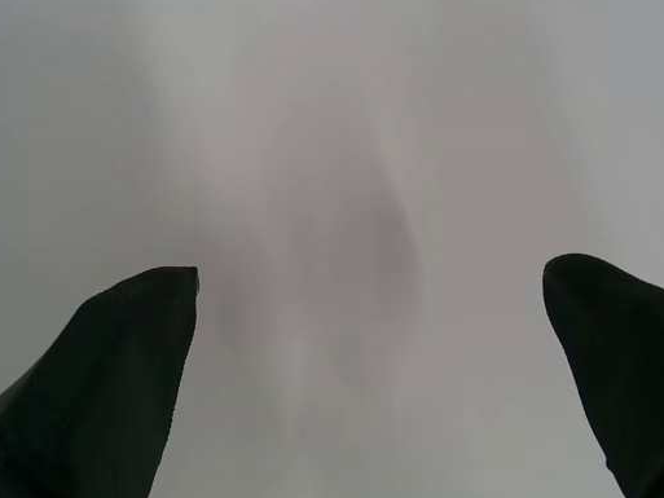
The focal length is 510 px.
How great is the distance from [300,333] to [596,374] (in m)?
0.083

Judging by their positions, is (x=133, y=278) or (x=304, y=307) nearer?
(x=133, y=278)

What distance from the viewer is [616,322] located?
0.239ft

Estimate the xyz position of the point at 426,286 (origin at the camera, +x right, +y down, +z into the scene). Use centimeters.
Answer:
(2.9, 1.2, 15.8)

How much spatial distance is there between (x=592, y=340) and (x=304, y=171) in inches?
4.14

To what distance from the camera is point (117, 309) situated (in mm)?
74

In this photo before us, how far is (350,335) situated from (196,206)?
0.058 m

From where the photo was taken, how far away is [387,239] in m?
0.162

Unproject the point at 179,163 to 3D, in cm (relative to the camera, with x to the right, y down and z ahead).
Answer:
(-4.4, -2.5, 15.0)

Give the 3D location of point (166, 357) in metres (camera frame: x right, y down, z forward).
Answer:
(-0.026, 0.017, 0.082)

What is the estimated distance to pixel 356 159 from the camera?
0.170m

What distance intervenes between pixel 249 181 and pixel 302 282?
35 millimetres

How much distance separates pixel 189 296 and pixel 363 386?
0.064 meters

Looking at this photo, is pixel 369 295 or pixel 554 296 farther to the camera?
pixel 369 295

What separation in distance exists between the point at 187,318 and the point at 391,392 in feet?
0.227

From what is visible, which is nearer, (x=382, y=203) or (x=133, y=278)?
(x=133, y=278)

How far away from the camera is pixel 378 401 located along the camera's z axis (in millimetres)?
140

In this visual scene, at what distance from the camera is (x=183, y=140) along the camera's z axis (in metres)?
0.153

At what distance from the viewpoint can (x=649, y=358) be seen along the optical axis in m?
0.066

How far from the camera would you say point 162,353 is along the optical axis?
0.081 metres

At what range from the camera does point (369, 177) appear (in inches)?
6.65
